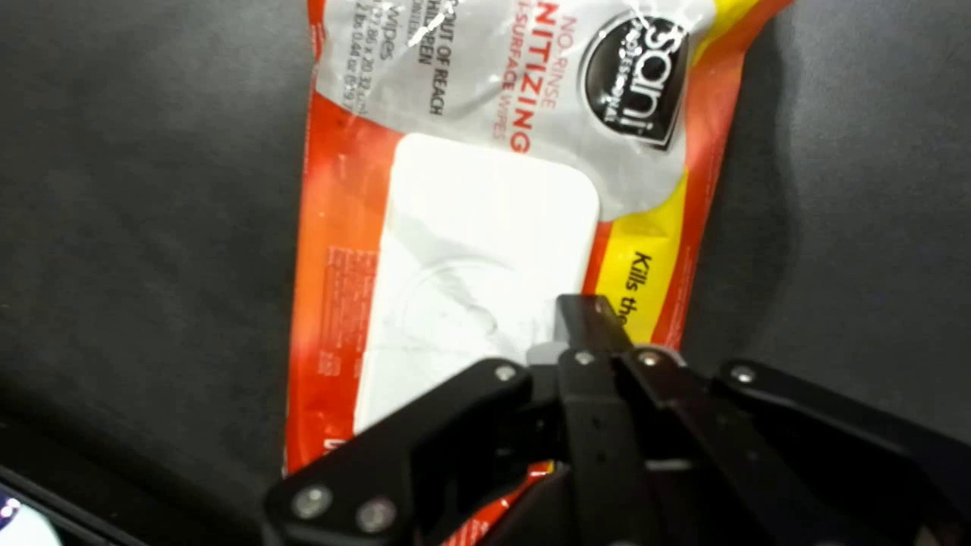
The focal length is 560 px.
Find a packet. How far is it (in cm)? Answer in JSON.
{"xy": [581, 84], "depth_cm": 16.2}
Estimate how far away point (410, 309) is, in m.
0.183
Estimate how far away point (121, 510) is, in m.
0.224
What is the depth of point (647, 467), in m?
0.091
